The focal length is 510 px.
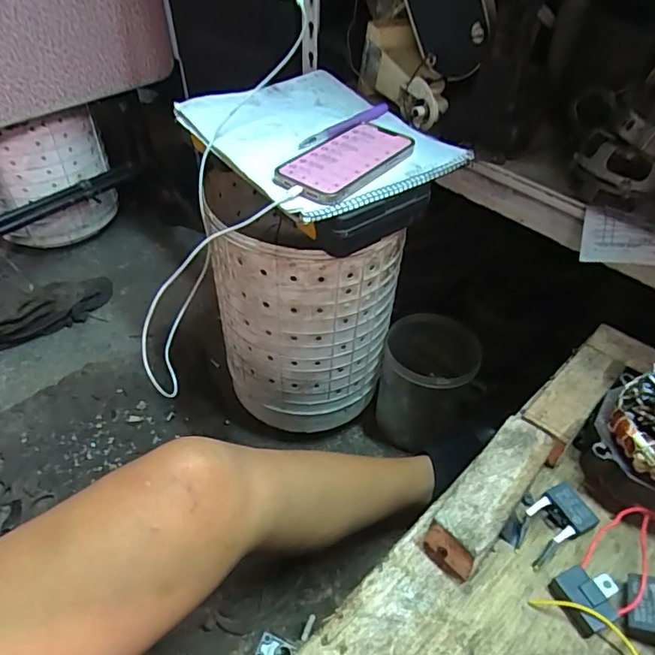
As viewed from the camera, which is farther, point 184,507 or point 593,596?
point 184,507

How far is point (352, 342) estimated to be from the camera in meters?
0.659

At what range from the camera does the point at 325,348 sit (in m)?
0.649

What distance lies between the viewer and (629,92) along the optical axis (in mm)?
544

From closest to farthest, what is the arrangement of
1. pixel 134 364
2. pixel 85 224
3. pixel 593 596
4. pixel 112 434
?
pixel 593 596 < pixel 112 434 < pixel 134 364 < pixel 85 224

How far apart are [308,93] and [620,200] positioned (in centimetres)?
40.7

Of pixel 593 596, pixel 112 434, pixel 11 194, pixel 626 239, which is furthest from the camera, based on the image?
pixel 11 194

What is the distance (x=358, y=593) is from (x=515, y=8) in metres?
0.567

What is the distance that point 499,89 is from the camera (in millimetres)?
601

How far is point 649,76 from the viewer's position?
55.6 centimetres

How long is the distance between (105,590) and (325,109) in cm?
56.8

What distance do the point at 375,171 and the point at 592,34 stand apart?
0.338 metres

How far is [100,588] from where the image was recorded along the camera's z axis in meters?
0.364

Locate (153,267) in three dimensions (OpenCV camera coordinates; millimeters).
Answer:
(-373, -130, 1095)

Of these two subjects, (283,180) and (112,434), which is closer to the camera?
(283,180)

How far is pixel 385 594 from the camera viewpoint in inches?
13.67

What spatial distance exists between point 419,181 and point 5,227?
0.819 m

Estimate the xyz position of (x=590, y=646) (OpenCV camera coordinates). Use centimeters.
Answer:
(16.9, 20.5, 32.8)

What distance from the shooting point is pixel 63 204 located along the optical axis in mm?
1001

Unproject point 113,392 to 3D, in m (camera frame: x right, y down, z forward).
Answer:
(-0.359, 0.109, 0.856)

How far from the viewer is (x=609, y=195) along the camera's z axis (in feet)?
1.761
